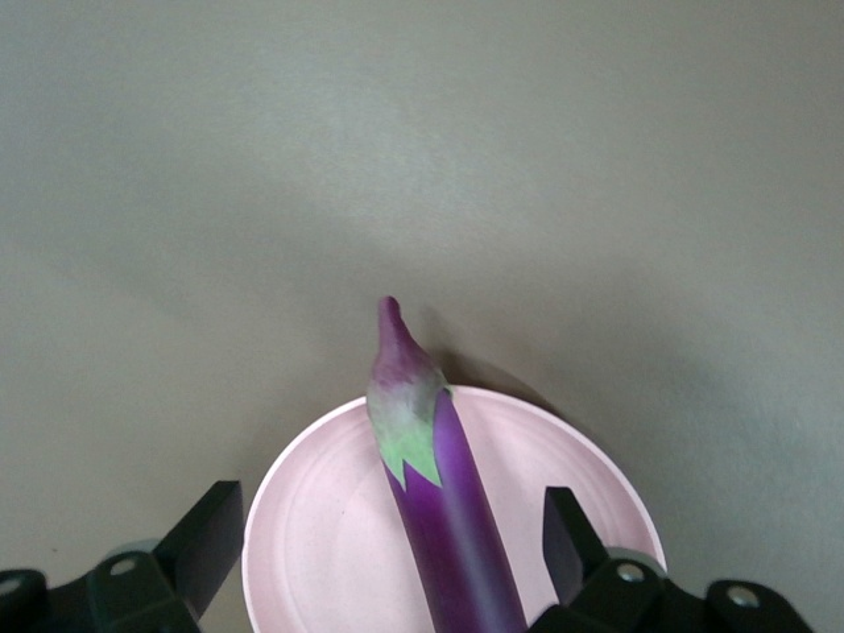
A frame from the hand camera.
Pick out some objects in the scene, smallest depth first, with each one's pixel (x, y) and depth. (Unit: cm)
purple eggplant: [433, 476]; 18.8 cm
pink plate: [326, 550]; 26.5 cm

